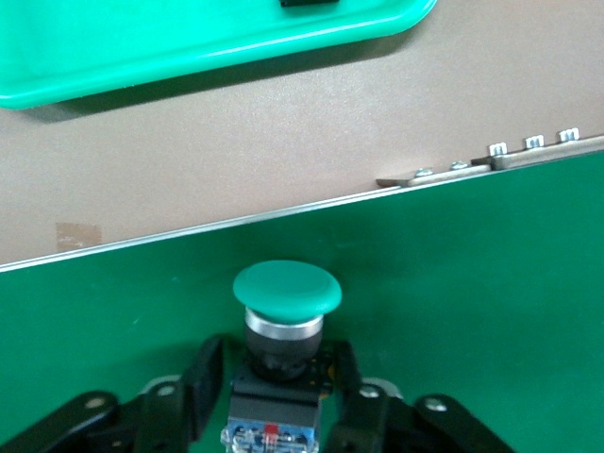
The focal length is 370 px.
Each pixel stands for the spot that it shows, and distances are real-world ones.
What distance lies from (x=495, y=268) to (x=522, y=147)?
0.098m

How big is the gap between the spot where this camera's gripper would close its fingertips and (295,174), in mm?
105

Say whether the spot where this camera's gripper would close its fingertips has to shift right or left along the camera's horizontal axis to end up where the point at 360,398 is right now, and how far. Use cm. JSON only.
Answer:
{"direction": "right", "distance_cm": 2.8}

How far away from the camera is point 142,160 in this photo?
0.712 feet

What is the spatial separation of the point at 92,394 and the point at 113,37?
189mm

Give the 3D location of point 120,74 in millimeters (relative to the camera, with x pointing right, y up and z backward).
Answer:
(-94, 79, -185)

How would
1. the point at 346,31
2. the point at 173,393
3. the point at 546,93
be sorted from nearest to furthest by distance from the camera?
the point at 173,393 < the point at 346,31 < the point at 546,93

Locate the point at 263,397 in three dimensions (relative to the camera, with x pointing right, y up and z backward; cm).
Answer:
(-1.5, -6.0, -13.0)

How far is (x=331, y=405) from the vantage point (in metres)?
0.156

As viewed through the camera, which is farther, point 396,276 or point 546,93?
point 546,93

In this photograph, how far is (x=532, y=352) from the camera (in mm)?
152

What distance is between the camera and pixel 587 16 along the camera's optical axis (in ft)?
0.636

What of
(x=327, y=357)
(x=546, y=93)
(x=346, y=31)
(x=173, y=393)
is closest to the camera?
(x=173, y=393)

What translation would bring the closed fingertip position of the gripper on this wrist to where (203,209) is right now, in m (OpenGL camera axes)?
(-0.050, 0.071, -0.056)

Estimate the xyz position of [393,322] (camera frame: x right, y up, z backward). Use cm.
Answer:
(3.7, -3.9, -15.2)

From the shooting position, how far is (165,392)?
0.115 m

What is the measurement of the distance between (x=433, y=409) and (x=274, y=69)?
0.597 ft

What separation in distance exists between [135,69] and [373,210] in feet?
0.463

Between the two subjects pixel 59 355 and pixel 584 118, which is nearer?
pixel 59 355

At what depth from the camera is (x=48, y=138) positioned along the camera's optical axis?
21.7cm

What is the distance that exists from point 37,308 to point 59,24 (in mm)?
159

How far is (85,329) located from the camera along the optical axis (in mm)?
159

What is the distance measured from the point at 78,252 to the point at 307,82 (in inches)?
5.67

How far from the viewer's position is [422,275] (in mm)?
149

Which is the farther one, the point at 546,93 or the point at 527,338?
the point at 546,93

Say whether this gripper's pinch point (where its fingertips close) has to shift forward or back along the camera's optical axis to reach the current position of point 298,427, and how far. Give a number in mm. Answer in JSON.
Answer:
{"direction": "back", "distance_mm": 39}

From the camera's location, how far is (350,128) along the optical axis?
20.9cm
